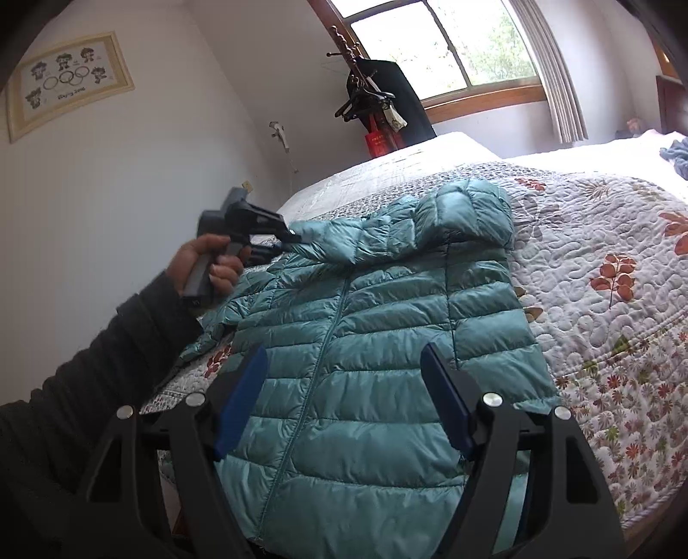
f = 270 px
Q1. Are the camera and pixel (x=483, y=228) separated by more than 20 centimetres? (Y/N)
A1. Y

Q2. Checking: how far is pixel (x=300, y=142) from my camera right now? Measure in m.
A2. 1.938 metres

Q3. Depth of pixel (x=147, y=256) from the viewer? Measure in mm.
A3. 1046 millimetres

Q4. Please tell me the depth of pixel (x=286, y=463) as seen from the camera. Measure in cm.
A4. 19.4 centimetres

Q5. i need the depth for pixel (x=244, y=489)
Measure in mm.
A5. 179 millimetres

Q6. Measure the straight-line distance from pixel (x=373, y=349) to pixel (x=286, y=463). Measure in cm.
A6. 14.5 centimetres

